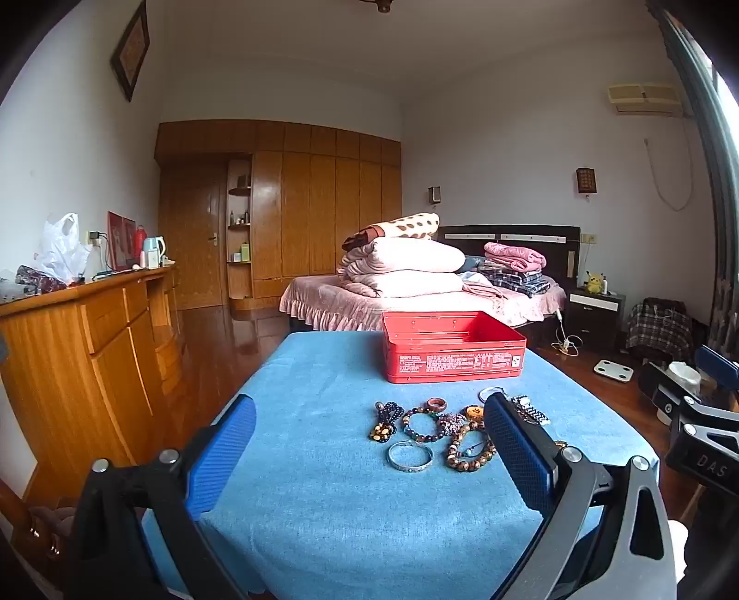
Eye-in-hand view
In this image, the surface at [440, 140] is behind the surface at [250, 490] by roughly 10.3 ft.
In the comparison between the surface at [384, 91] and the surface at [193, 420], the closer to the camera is the surface at [193, 420].
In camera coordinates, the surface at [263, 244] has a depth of 11.0 ft.
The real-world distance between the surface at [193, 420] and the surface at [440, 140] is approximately 13.6 ft.
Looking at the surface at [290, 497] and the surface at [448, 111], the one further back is the surface at [448, 111].
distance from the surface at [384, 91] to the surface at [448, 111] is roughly 3.9 ft
